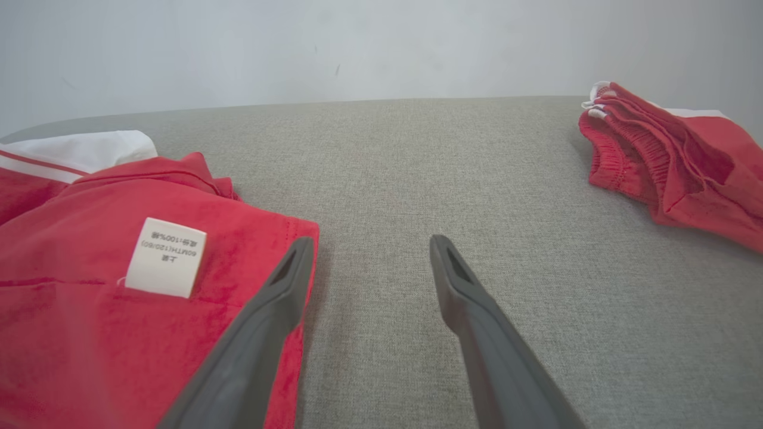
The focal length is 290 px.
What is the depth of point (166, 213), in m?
0.149
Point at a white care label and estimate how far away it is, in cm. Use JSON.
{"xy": [168, 252], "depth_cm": 12.7}
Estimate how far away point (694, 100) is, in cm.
50.0
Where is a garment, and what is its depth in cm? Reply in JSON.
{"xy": [107, 343], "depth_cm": 11.4}
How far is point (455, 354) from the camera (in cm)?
15.0
